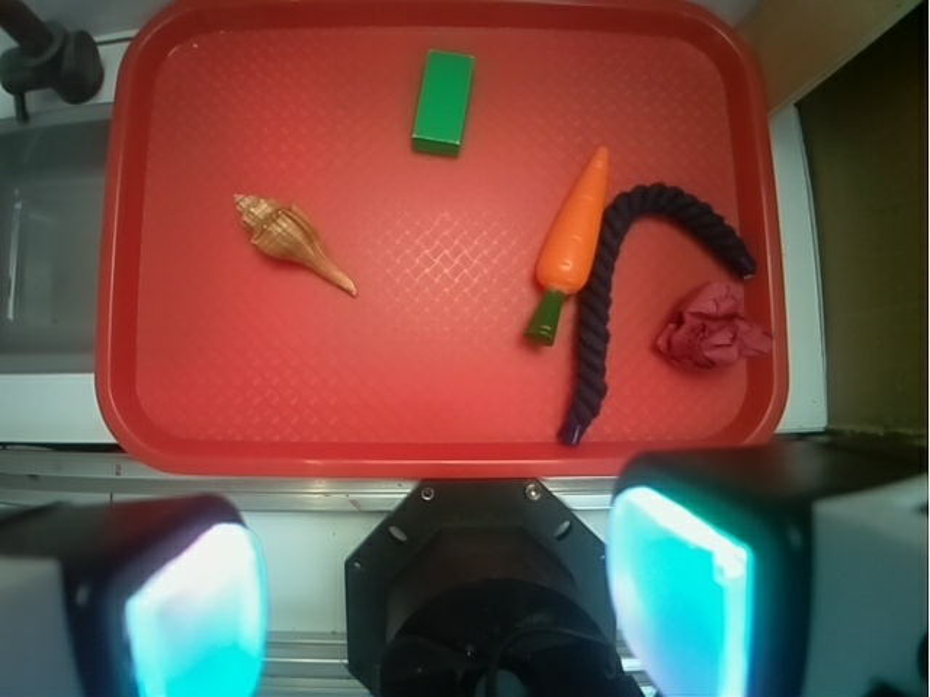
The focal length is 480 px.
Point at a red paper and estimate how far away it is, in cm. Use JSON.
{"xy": [711, 328], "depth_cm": 26.0}
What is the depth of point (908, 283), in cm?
24.1
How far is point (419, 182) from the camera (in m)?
0.294
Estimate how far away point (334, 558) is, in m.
0.286
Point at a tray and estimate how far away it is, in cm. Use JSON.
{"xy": [438, 437], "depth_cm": 28.5}
